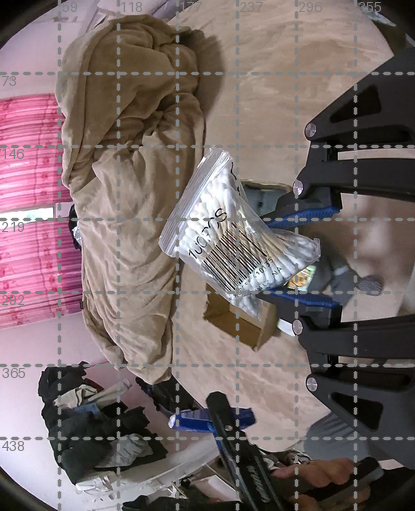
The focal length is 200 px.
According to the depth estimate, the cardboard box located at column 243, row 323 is 0.357 metres from the camera.
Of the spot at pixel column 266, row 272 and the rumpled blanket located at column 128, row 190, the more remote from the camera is the rumpled blanket located at column 128, row 190.
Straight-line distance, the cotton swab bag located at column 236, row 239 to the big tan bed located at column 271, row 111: 0.310 metres.
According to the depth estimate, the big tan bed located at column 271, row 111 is 0.263 metres from the camera.
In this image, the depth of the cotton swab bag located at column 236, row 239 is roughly 0.106 metres.
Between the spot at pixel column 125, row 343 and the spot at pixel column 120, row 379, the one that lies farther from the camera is the spot at pixel column 120, row 379.
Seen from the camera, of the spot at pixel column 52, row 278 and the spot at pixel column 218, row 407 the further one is the spot at pixel column 52, row 278.
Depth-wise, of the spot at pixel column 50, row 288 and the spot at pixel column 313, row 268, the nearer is the spot at pixel column 313, row 268.
